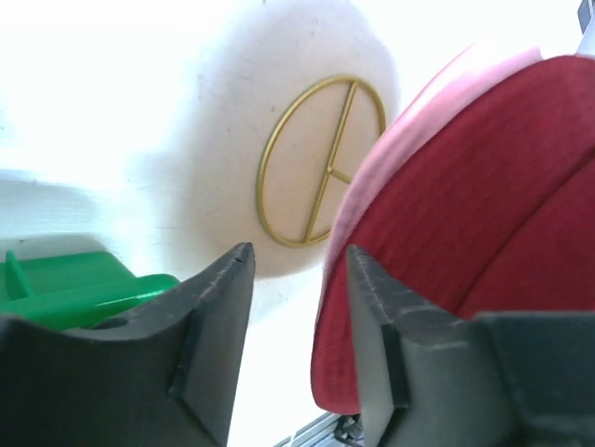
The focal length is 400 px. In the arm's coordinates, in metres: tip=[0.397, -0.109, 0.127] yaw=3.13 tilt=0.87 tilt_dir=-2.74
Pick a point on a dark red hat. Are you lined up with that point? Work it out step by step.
Dark red hat: pixel (514, 213)
Going straight down, the gripper lands at: (157, 166)
Offset right in the picture: about 0.072 m
Offset up in the picture: about 0.007 m (measured parallel to the ground, though from here the point appears below the landing spot)
Picture right, in the arm's axes = (cos(yaw), sin(yaw)) = (cos(3.13), sin(3.13)) = (-1.000, 0.012)
Picture up, in the arm's axes = (-sin(yaw), cos(yaw)) = (-0.012, -1.000)
Move = offset right * picture right + offset up * picture up = 0.072 * (-1.000, 0.012) + 0.007 * (-0.012, -1.000) = (-0.072, -0.006) m
Goal = tip + move = (0.397, -0.109) + (-0.072, -0.006) = (0.325, -0.115) m
Length of the move = sqrt((-0.072)^2 + (-0.006)^2) = 0.072 m
Lined up (within 0.02 m)? 0.072 >= 0.02, so no
